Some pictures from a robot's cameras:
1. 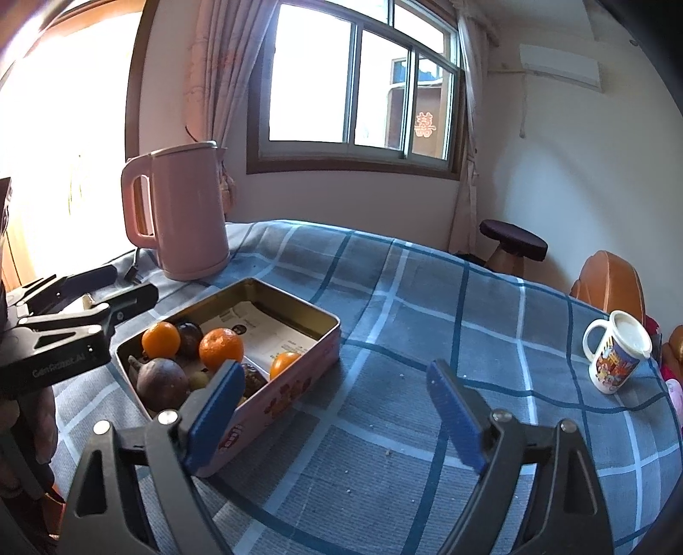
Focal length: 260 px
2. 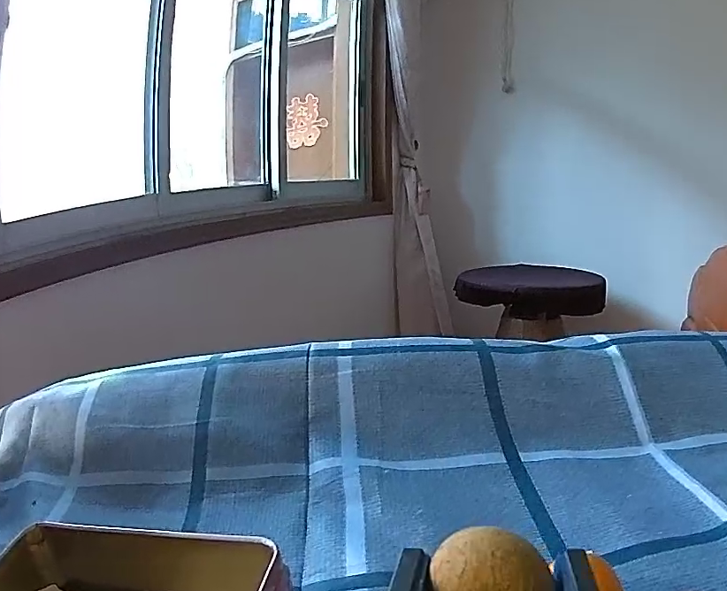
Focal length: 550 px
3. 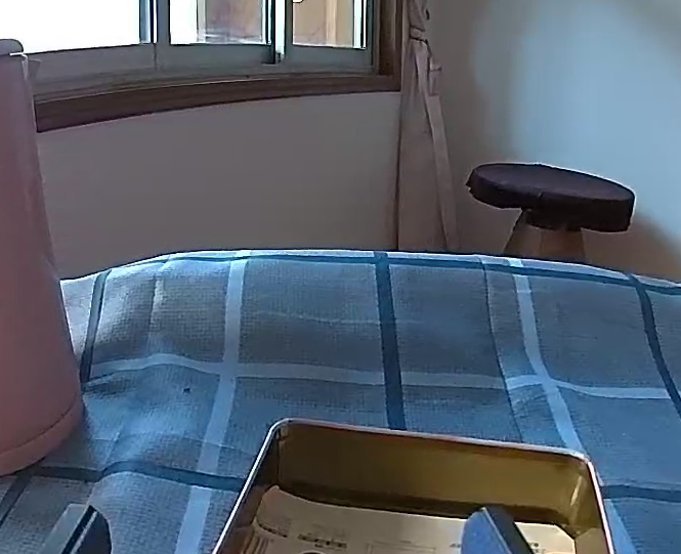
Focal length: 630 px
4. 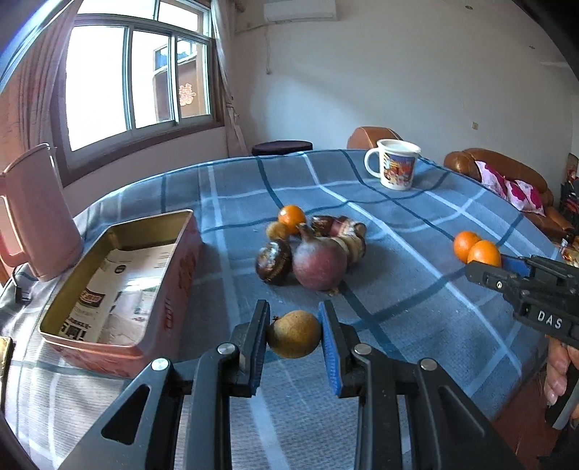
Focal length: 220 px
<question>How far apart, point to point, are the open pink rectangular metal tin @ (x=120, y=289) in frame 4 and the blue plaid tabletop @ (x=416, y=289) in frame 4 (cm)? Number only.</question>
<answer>32.8</answer>
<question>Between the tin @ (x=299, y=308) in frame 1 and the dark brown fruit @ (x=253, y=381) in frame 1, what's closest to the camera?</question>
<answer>dark brown fruit</answer>
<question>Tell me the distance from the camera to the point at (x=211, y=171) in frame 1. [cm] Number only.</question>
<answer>36.2</answer>
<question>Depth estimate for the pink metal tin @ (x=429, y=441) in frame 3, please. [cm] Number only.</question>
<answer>28.0</answer>
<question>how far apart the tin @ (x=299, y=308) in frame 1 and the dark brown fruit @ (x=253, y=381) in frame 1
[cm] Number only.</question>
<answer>11.3</answer>
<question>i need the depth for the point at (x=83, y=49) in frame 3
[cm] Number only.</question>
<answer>121.9</answer>
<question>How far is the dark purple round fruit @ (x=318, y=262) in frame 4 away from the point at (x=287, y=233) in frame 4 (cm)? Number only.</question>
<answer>9.3</answer>
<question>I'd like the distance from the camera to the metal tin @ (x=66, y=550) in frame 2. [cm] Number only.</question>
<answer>22.8</answer>
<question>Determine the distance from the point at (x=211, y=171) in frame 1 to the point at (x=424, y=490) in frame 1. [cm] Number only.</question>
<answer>49.3</answer>
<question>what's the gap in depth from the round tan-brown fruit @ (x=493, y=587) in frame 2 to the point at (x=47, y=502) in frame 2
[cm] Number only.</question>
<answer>22.6</answer>
